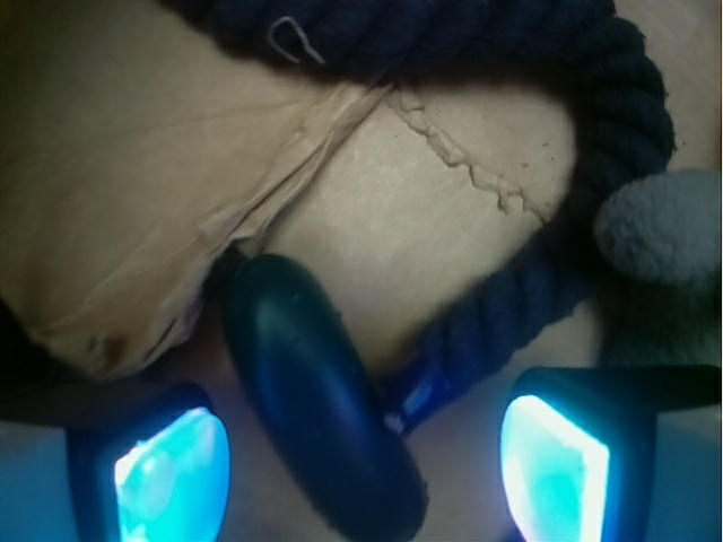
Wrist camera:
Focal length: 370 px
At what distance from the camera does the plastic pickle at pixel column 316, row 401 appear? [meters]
0.069 m
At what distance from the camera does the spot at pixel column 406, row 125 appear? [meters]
0.084 m
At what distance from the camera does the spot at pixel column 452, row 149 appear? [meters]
0.084 m
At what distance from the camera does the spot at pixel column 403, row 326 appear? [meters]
0.088 m
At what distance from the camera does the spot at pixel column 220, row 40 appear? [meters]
0.081 m
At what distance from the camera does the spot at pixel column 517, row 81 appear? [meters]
0.083 m
